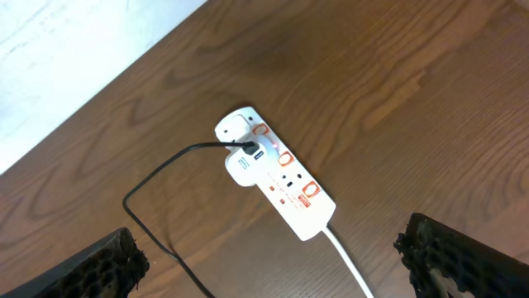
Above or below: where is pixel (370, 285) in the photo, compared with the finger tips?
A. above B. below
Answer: B. below
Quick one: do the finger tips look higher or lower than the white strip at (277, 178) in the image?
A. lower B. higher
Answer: A. lower
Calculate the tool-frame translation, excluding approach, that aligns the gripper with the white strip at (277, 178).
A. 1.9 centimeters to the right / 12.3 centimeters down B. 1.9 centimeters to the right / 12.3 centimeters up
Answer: A. 1.9 centimeters to the right / 12.3 centimeters down
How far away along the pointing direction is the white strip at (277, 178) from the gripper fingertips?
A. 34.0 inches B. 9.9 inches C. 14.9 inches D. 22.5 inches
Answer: B. 9.9 inches
